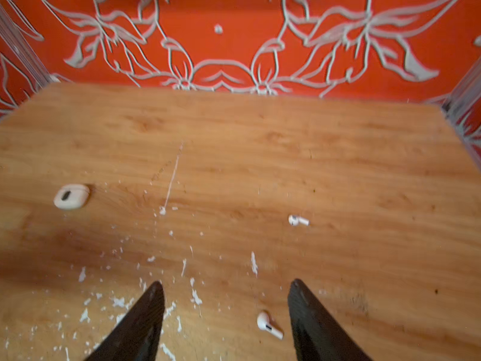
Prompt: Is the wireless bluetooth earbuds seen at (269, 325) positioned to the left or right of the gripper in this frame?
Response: right

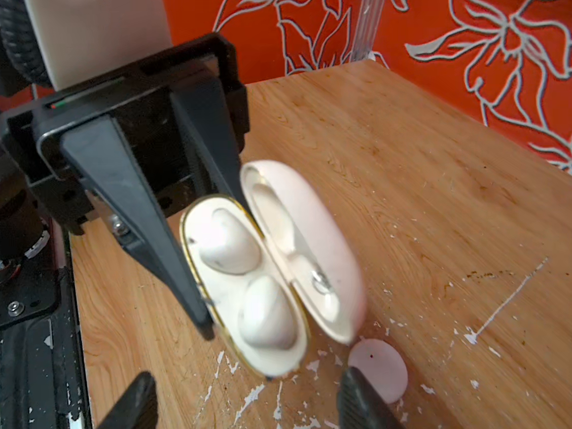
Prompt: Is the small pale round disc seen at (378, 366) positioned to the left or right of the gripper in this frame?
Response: right

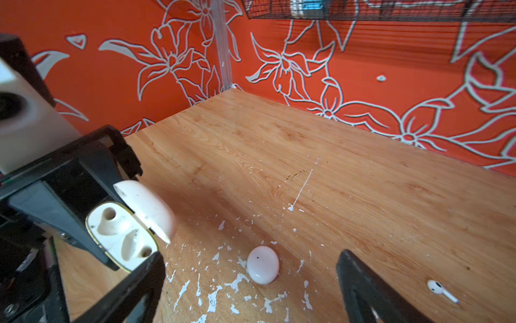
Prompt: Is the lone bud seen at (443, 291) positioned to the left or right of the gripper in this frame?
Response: right

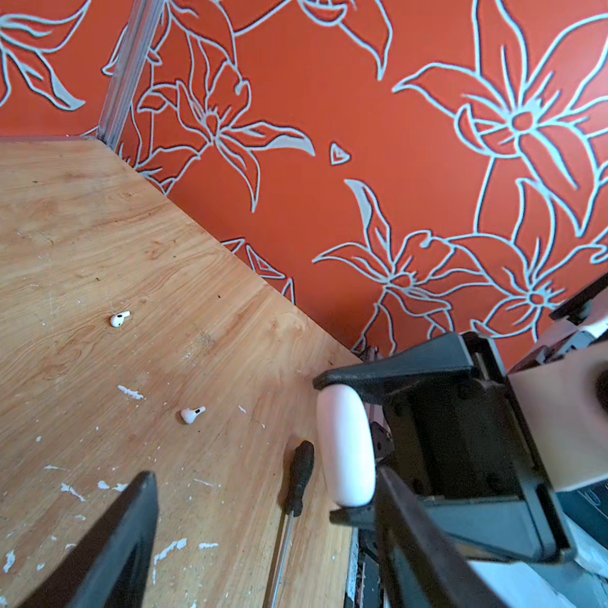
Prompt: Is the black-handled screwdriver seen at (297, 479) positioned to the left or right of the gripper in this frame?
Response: right

